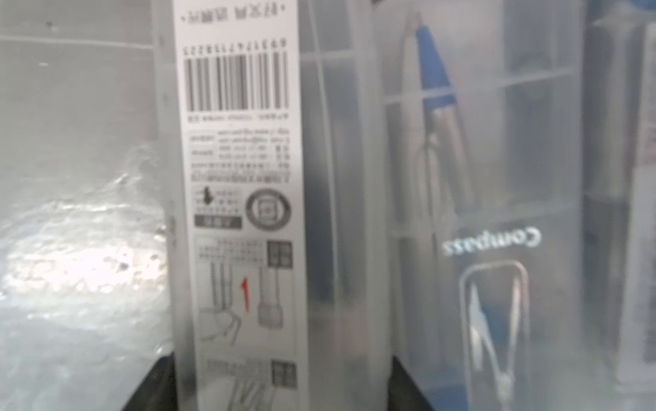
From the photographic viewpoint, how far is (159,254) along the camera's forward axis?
0.10m

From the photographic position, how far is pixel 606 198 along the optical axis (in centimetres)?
9.7

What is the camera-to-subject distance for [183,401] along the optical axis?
82mm

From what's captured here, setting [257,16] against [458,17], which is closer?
[257,16]

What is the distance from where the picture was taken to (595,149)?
3.77 inches

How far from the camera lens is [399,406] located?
85 millimetres

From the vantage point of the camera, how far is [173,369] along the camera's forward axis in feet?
0.28

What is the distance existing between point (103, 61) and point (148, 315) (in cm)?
6.0

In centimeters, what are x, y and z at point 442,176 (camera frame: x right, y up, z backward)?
(2.5, 0.7, -9.5)

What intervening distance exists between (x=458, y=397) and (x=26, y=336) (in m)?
0.11

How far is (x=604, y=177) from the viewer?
96mm

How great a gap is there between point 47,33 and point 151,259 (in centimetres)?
5.6

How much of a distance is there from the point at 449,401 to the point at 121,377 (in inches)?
3.21

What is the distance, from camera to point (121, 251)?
95mm

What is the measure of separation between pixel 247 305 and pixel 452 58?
0.07 meters

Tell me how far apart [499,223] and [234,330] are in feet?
0.20

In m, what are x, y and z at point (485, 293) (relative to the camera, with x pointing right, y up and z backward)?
(0.034, -0.018, -0.101)

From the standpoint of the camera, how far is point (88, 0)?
7.8 centimetres

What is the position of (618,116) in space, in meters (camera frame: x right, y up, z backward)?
(0.059, 0.018, -0.092)

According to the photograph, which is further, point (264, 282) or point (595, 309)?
point (595, 309)
